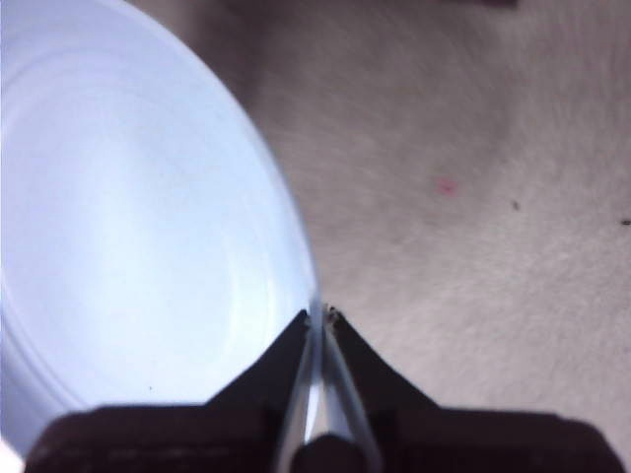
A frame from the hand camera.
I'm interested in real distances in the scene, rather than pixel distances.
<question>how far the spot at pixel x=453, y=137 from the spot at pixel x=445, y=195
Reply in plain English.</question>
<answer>About 0.032 metres, straight-line.</answer>
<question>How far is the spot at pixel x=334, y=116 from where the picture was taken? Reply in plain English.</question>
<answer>Its depth is about 0.262 metres.</answer>
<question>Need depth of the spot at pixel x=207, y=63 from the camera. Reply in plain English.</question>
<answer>0.279 metres, roughly.</answer>
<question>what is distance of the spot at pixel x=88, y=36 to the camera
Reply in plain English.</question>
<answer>About 0.155 metres.</answer>
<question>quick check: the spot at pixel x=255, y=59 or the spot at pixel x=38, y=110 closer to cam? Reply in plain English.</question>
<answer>The spot at pixel x=38, y=110 is nearer.</answer>
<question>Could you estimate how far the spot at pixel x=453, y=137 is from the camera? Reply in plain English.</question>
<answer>Estimated at 0.246 metres.</answer>
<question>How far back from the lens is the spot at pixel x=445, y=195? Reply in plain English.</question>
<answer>Its depth is about 0.253 metres.</answer>
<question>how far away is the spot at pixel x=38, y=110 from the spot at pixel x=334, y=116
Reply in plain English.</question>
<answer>Somewhere around 0.149 metres.</answer>
